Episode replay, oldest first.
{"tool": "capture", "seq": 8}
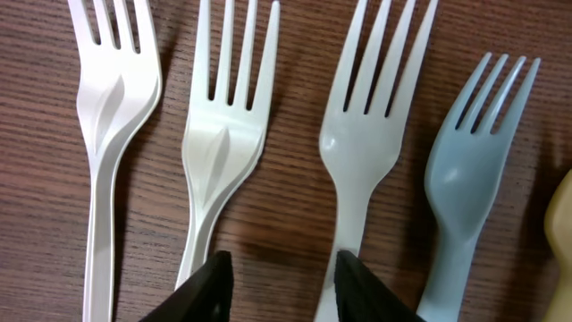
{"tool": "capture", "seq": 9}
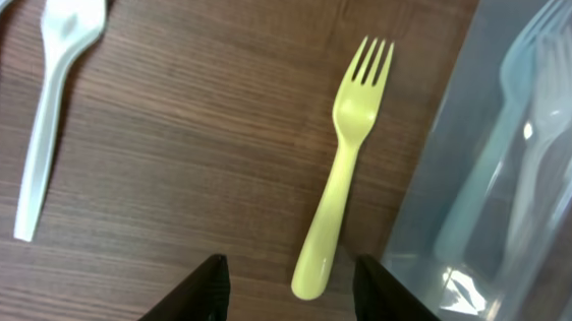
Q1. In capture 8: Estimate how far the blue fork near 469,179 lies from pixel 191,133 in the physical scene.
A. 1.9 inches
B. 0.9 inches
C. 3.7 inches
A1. C

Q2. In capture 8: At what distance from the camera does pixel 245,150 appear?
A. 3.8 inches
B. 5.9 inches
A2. A

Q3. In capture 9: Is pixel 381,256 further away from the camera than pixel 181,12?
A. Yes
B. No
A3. A

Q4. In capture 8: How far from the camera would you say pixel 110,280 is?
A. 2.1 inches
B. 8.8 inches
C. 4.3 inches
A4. C

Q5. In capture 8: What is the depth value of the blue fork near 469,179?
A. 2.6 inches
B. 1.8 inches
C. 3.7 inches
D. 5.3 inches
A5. C

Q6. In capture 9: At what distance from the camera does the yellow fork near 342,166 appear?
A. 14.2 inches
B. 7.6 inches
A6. B

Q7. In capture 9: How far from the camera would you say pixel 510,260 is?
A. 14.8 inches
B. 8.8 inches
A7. B

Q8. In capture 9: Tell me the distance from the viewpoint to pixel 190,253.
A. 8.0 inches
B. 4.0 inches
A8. A

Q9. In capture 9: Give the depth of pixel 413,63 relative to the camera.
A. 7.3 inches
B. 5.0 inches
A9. A

